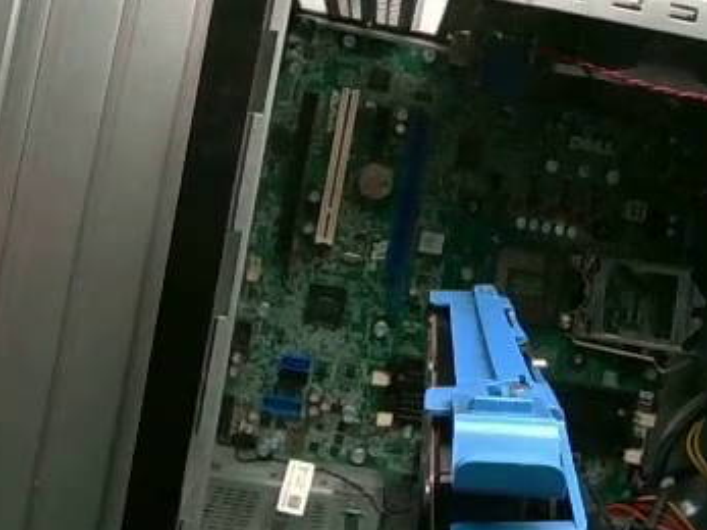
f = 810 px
[INFO] depth reading for the motherboard near <404, 255>: 45.0 cm
[INFO] farther from camera (the blue carrier near <506, 518> vs the spot at <94, 62>): The spot at <94, 62>
[INFO] the spot at <367, 390> camera distance: 45.9 cm
[INFO] point-to-point distance the motherboard near <404, 255>–the spot at <500, 74>: 11.4 cm
[INFO] the spot at <681, 178> depth: 44.3 cm
[INFO] range to the spot at <208, 494>: 43.9 cm
[INFO] Euclidean distance the spot at <41, 416> to the blue carrier near <506, 518>: 41.6 cm
[INFO] the spot at <608, 333> depth (from camera): 44.5 cm
